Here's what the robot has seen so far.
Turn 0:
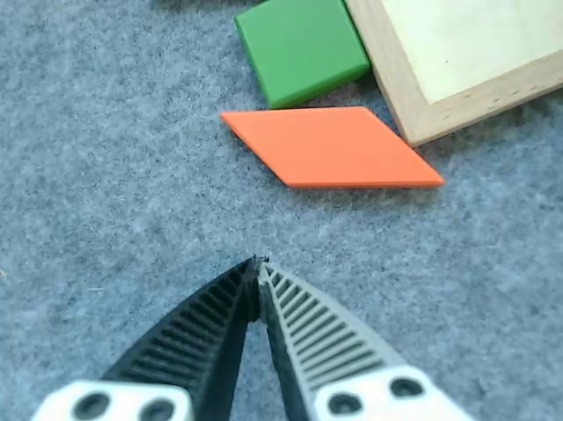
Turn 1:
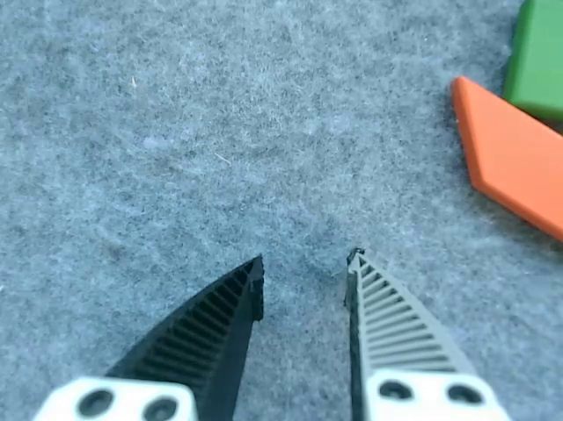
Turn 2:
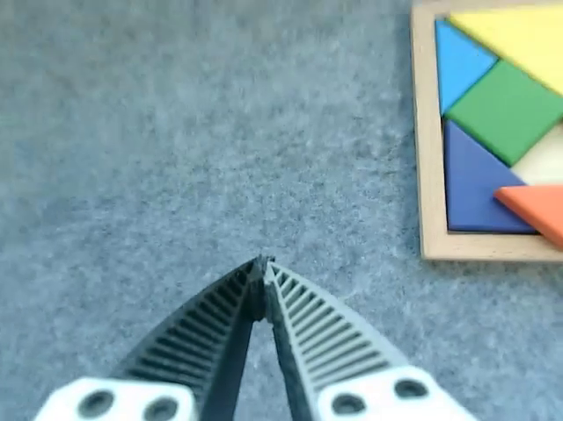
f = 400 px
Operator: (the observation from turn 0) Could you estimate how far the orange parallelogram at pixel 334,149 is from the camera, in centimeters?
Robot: 12.4cm.
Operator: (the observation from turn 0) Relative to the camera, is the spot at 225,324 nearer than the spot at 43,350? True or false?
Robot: True.
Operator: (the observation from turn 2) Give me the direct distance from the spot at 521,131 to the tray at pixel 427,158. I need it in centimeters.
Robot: 3.8cm.
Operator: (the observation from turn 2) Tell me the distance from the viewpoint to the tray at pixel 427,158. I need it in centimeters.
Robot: 17.0cm.
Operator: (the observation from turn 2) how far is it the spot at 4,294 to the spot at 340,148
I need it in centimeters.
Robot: 18.5cm.
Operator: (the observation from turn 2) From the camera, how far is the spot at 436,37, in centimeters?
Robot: 18.2cm.
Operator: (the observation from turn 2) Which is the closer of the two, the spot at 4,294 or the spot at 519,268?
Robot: The spot at 519,268.
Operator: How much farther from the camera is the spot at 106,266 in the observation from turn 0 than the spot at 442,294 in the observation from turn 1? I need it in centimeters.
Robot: 2.2cm.
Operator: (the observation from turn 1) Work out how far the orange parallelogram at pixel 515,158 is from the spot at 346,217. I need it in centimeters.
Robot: 5.2cm.
